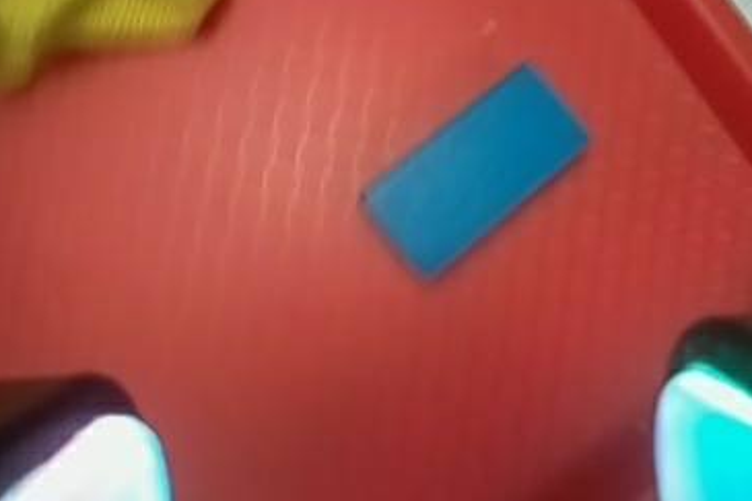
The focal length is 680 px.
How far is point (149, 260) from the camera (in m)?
0.192
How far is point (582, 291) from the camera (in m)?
0.199
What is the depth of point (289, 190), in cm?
19.6
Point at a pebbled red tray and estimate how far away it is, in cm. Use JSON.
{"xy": [314, 380], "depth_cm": 19.2}
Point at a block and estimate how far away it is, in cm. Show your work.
Position in the image: (476, 170)
Opposite edges: (390, 243), (561, 101)
Span in pixels = √((561 − 390)² + (243 − 101)²) = 222 px
Physical span ≈ 6.1 cm
Distance from the camera = focal length × physical span ÷ span in pixels = 680 × 6.1 ÷ 222 = 18.7 cm
